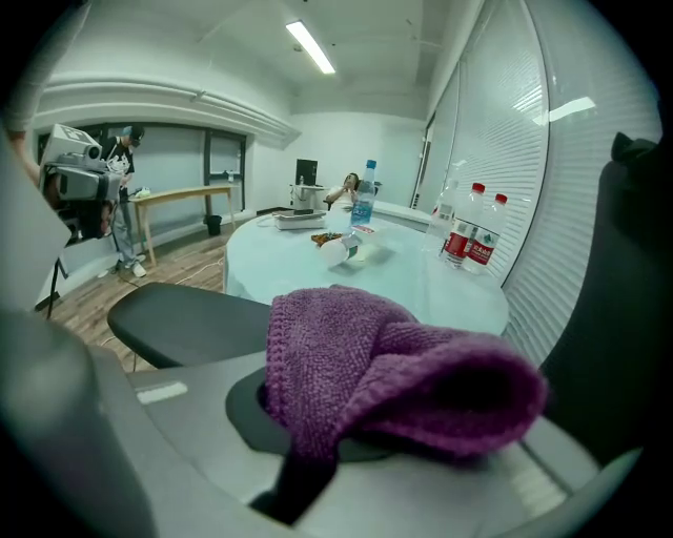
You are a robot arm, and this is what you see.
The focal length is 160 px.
Compared with the spot at 354,120, is the spot at 281,174 closer to the camera?

nope

Give me the direct distance from the spot at 210,227 to the spot at 208,139. [metres]

1.74 m

What's nearer the camera in this picture, the spot at 349,228 or the spot at 420,178?

the spot at 349,228

For this image, determine the depth of the spot at 253,167. [metres]

2.96 m

How far would I have to move to get from the spot at 253,167 to the spot at 420,178 in a straight line (metres)?

3.50 m

What's the camera's distance to the spot at 210,227 (metres)?

2.13 m

What distance separates the spot at 281,174 from the spot at 354,120 (metres)?

2.19 m

